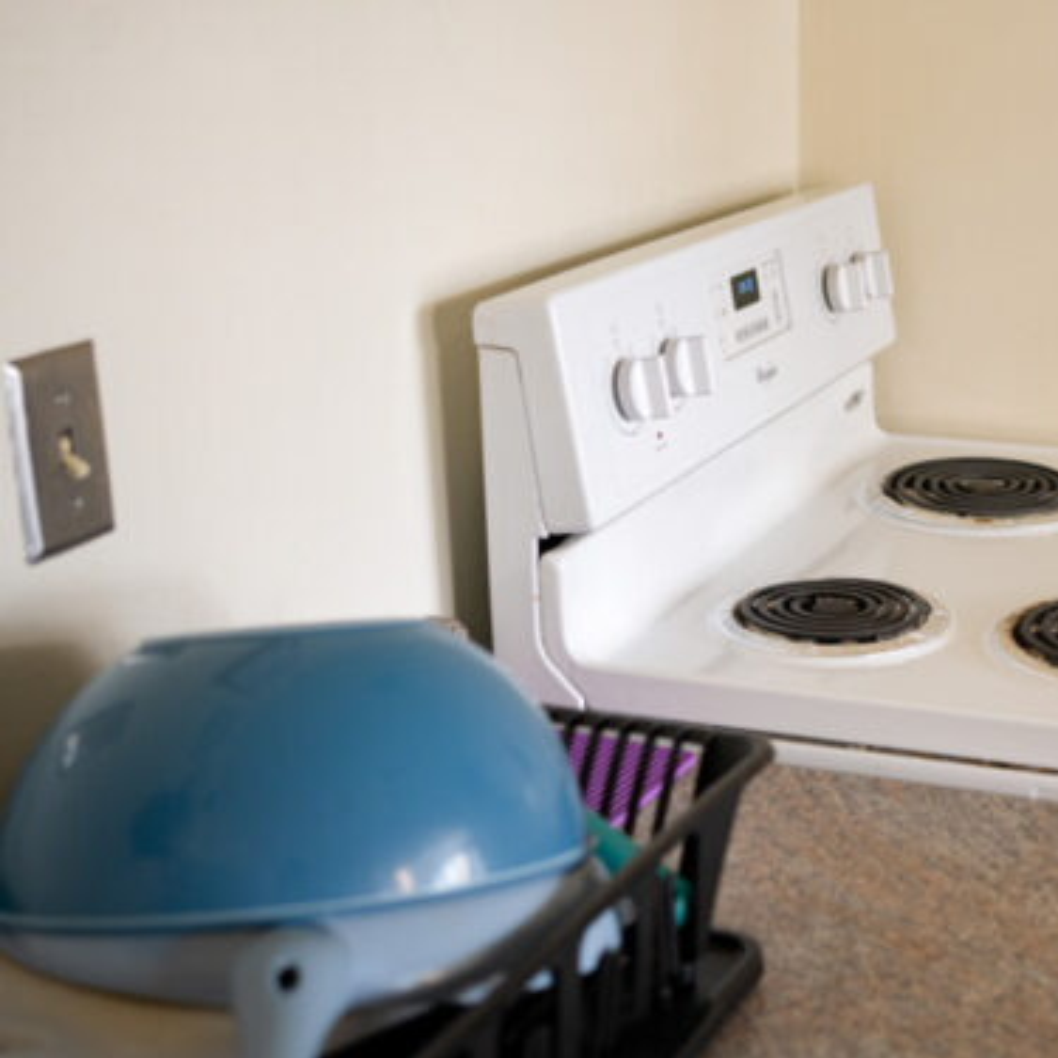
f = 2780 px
distance camera to the stove control panel at <681, 348> = 7.2 feet
relative depth point <988, 215> wrt point <60, 500> = 3.3 feet
camera depth of the stove cooktop at <974, 610> = 7.5 feet
